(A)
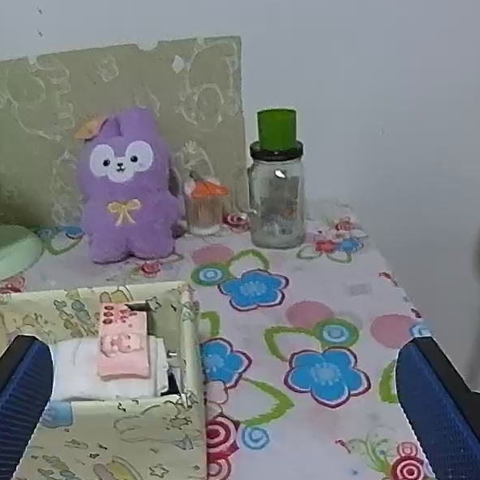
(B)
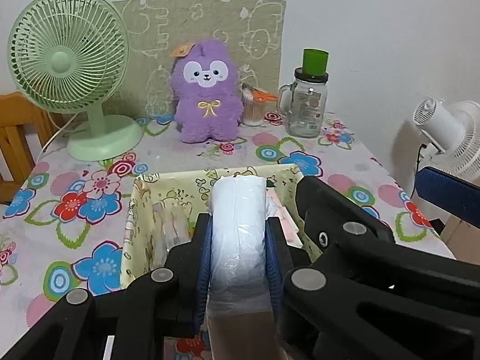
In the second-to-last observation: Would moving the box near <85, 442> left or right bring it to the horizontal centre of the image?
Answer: right
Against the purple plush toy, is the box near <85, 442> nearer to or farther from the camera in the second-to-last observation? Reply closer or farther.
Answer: closer
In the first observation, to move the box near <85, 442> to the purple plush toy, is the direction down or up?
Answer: up
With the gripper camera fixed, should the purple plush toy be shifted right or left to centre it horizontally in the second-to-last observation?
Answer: right
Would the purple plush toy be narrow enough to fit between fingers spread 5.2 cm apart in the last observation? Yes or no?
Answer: no
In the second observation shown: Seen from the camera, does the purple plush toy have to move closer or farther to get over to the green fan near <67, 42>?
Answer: closer
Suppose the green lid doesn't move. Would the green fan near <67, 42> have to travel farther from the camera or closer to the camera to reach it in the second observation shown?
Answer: farther
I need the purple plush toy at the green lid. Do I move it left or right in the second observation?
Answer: right
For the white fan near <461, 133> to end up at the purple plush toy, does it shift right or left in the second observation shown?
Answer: left
